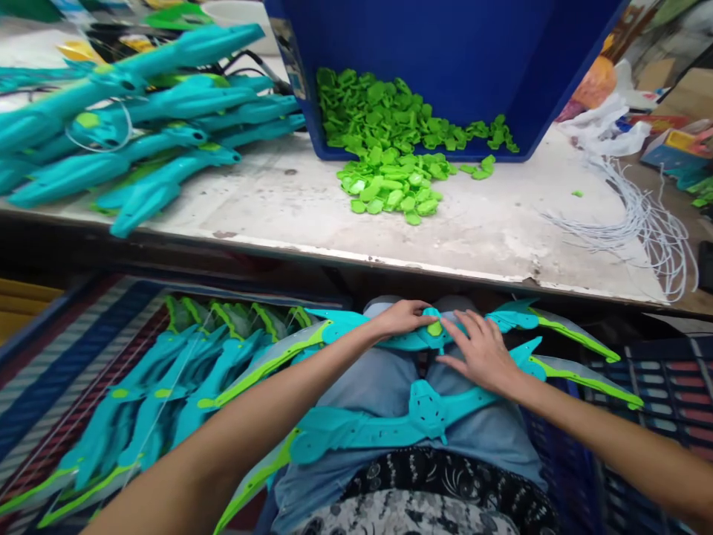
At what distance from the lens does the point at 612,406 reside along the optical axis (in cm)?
36.5

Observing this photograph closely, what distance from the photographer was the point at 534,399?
23.6 cm

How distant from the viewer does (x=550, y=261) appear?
0.328m

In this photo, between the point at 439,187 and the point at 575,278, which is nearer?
the point at 575,278

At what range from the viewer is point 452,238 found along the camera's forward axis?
1.231 ft

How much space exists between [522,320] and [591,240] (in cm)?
23.7

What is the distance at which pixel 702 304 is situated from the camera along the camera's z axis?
0.249 meters

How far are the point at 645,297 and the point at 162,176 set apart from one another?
79.9cm

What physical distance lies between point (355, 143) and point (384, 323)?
17.90 inches

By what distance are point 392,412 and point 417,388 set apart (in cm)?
6.3

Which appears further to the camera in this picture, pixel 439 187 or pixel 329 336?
pixel 439 187

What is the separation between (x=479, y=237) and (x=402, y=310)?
211mm

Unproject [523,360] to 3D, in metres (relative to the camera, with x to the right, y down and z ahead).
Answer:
(0.261, 0.198, 0.317)

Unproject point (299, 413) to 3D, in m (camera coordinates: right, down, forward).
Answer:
(-0.057, 0.205, 0.278)

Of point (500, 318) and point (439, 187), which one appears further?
point (439, 187)

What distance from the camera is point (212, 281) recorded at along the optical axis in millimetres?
812

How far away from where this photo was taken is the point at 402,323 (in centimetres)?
33.0

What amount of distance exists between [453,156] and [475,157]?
0.049 m

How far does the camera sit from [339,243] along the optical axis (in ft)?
1.299

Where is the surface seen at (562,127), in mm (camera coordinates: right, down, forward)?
(563, -522, 529)

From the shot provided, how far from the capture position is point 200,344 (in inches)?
32.47
